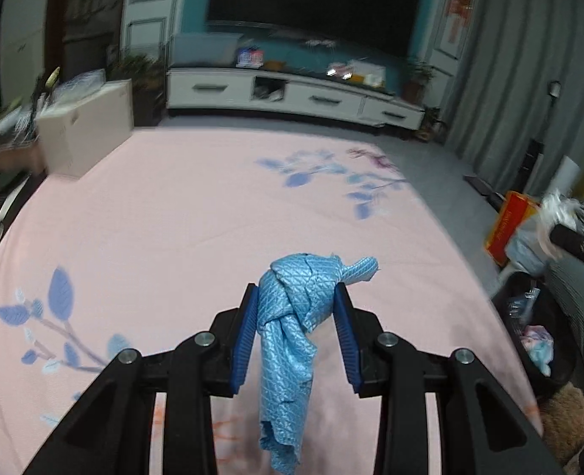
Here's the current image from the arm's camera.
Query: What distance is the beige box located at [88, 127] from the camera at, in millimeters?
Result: I'd estimate 297 mm.
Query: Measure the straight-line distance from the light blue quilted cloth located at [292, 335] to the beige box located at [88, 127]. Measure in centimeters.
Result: ~44.0 cm
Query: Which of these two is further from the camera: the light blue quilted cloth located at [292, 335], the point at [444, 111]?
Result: The point at [444, 111] is further.
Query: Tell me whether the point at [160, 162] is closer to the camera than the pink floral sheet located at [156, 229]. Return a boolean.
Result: False
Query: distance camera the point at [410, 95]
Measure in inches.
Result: 75.0 in or so.
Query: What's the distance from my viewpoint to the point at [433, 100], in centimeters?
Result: About 203.7 cm from the camera.
